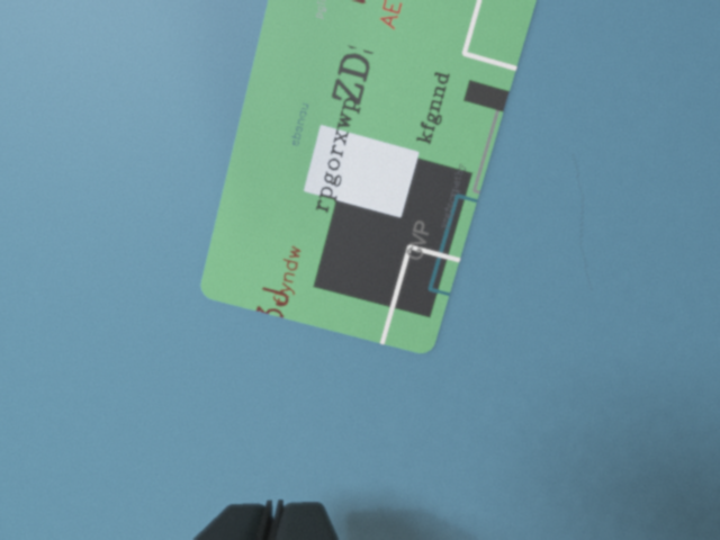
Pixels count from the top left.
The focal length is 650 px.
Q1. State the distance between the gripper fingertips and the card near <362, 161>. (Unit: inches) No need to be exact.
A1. 3 in.

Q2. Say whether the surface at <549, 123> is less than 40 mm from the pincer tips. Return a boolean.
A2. False

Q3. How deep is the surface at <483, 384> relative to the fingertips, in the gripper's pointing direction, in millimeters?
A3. 36 mm.

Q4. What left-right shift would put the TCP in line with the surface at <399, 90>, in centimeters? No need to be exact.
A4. Right by 2 cm.

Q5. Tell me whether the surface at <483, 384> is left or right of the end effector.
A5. Right.

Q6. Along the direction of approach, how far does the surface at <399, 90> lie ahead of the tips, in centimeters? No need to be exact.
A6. 4 cm.

